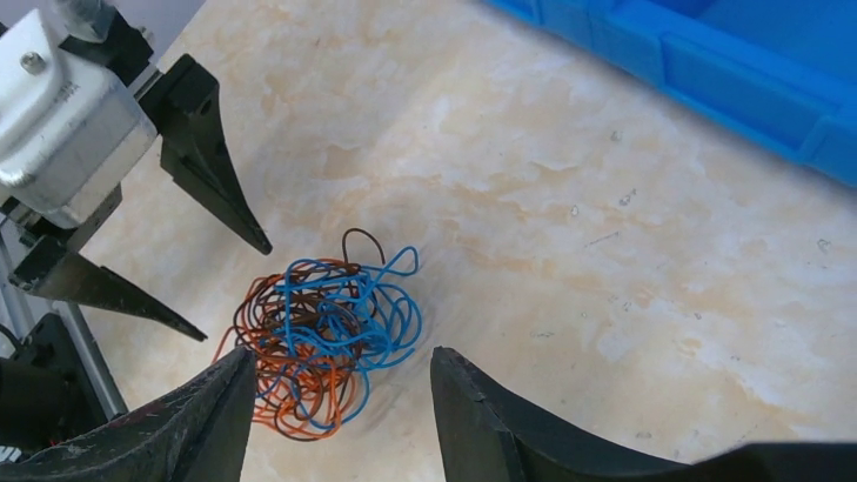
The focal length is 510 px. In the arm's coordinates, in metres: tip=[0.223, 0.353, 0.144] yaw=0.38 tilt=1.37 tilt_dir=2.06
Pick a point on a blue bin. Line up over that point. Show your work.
Blue bin: pixel (751, 59)
Spot straight below the gripper: (474, 433)
Gap right in the image ≈ 0.143 m
Gap up in the image ≈ 0.118 m
Image right, in the arm's axes = (cos(yaw), sin(yaw)) = (cos(0.38), sin(0.38)) = (0.929, 0.371)
Image up, in the arm's axes = (-sin(yaw), cos(yaw)) = (-0.371, 0.929)
Move = gap right × image right + gap up × image up = 0.143 × (0.929, 0.371) + 0.118 × (-0.371, 0.929) = (0.089, 0.163) m
Goal = tip + move = (0.223, 0.353) + (0.089, 0.163) = (0.312, 0.516) m
Length of the move = √(0.089² + 0.163²) = 0.186 m
Lined up already (within 0.02 m)? 0.186 ≥ 0.02, so no
